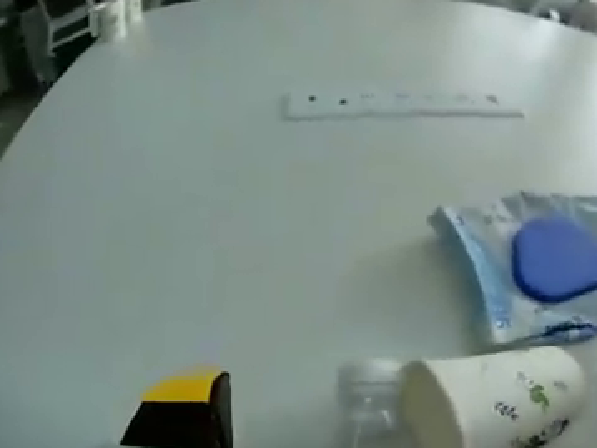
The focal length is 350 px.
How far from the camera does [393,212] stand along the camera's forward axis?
0.877 ft

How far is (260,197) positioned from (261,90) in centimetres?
17.6

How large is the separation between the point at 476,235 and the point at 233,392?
7.70 inches

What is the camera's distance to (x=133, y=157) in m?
0.334

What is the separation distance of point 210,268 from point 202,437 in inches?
6.80

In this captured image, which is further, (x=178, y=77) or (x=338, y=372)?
(x=178, y=77)

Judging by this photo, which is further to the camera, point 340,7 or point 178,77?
point 340,7

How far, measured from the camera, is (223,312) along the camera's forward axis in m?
0.223

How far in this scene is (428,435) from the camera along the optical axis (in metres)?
0.121

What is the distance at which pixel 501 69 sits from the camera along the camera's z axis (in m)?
0.452

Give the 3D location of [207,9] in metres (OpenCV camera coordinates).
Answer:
(-0.242, -0.463, 0.672)

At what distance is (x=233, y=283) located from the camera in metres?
0.236

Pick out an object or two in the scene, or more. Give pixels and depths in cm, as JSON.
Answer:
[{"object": "long white power strip", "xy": [403, 105], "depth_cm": 36.9}, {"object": "white paper cup", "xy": [493, 413], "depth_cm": 11.0}, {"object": "white table", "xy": [177, 214], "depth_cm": 28.0}]

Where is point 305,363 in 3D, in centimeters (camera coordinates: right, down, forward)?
(0.0, 8.1, 19.7)

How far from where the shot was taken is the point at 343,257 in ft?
0.800

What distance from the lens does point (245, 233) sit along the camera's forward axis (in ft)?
0.861

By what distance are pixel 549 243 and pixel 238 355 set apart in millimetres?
238

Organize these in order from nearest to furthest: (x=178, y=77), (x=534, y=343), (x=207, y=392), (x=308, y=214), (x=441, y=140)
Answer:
(x=207, y=392) → (x=534, y=343) → (x=308, y=214) → (x=441, y=140) → (x=178, y=77)
